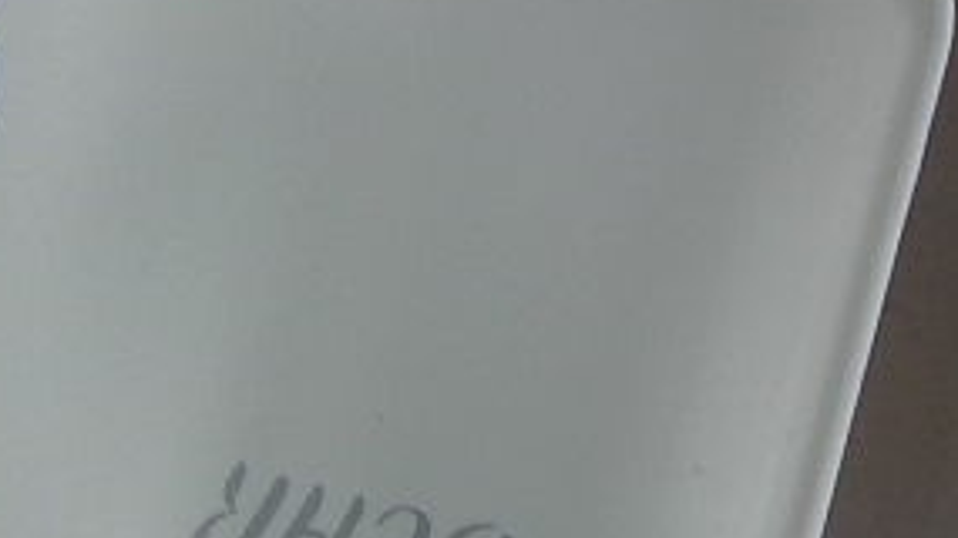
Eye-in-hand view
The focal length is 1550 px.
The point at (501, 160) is 0 centimetres above the work surface.
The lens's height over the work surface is 31 centimetres.
